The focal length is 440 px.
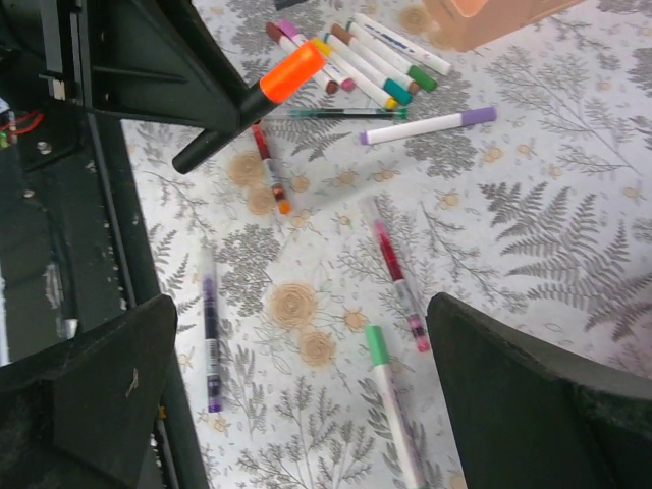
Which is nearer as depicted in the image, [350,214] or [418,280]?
[418,280]

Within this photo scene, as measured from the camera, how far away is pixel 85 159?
0.46 metres

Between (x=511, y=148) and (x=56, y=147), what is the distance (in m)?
0.47

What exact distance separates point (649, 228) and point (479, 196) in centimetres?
12.8

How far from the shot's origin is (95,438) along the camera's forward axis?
8.9 cm

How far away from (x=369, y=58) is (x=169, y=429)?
390 millimetres

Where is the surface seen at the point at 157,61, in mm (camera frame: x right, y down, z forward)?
(-87, -95, 224)

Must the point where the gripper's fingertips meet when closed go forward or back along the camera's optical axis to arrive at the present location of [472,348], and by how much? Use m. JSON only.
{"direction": "back", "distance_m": 0.038}

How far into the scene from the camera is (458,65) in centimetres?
43.7

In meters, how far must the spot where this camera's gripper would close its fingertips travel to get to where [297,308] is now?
0.23

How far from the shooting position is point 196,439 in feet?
1.13

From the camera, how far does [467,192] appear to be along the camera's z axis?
15.23 inches

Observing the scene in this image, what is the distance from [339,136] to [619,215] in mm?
245

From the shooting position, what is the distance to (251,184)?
422mm

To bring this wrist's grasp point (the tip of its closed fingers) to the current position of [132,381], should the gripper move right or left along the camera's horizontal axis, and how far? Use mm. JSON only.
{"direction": "left", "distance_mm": 40}

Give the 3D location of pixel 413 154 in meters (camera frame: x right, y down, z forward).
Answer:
(0.079, -0.082, 0.408)

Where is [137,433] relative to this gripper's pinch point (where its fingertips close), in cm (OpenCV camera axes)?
(-4.1, 2.9, -3.8)

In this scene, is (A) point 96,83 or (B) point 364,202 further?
(B) point 364,202

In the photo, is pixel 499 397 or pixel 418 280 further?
pixel 418 280

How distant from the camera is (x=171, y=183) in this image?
0.44 m

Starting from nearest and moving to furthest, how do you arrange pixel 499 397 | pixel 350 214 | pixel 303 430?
pixel 499 397, pixel 303 430, pixel 350 214

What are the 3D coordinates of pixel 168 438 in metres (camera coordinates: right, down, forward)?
(-0.128, 0.158, 0.349)

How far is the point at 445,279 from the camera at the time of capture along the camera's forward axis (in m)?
0.36

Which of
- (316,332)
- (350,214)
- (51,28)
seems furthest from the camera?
(350,214)

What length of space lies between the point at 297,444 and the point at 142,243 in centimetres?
23.6

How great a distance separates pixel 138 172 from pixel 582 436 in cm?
45.8

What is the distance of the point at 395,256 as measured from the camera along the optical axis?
14.74 inches
